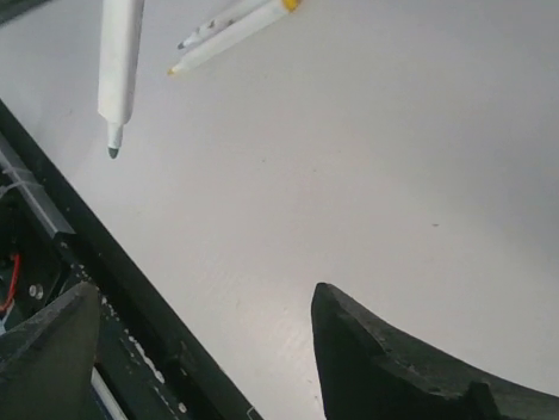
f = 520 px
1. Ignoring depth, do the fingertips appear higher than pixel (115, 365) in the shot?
yes
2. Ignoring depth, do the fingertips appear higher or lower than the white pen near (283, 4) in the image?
lower
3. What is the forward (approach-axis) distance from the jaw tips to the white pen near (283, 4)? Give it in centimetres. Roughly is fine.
about 23 centimetres
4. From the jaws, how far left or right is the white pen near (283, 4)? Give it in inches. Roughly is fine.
right 2 inches
